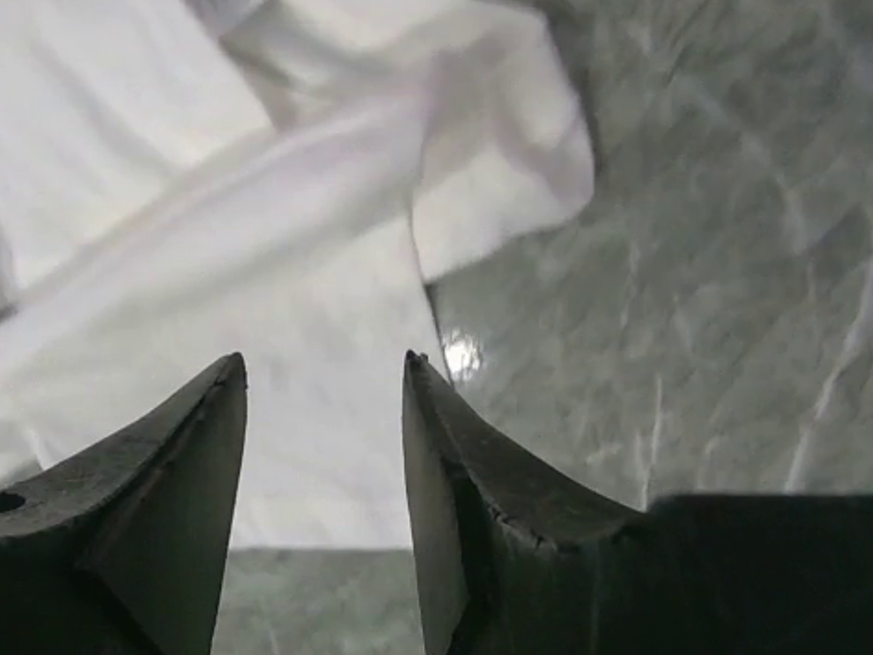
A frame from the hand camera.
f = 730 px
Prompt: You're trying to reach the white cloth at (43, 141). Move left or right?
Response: That's left.

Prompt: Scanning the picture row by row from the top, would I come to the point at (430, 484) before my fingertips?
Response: No.

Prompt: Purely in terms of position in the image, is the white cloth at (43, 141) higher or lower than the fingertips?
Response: In the image, the white cloth at (43, 141) appears higher than the fingertips.

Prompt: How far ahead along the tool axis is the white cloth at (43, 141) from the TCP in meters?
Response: 0.129 m more.

